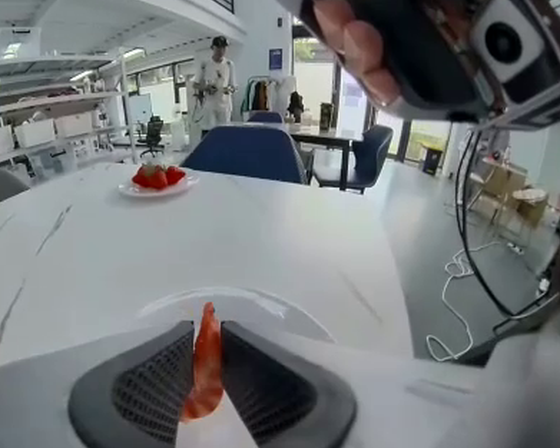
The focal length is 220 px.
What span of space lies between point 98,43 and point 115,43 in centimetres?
39.7

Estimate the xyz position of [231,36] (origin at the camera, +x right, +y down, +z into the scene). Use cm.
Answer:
(-69.0, -373.0, 340.5)

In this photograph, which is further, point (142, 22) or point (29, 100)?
point (142, 22)

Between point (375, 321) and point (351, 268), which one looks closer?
point (375, 321)

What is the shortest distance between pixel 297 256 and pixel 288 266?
2.0cm

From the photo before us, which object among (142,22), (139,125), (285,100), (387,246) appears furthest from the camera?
(139,125)

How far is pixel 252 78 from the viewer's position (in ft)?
13.608

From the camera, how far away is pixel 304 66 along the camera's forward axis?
13.738 feet

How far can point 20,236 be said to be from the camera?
0.155 metres

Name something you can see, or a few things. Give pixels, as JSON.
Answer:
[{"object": "orange-red shrimp", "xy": [205, 365]}]

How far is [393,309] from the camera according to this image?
0.600 feet

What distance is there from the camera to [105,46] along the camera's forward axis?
2633 millimetres

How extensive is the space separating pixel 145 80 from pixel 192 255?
7.035m

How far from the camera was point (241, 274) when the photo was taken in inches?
7.67

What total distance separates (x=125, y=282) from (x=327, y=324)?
173 millimetres

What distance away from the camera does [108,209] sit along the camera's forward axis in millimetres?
255

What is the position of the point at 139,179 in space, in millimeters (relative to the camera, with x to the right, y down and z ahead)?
(-240, -80, 316)

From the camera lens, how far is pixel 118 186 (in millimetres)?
332
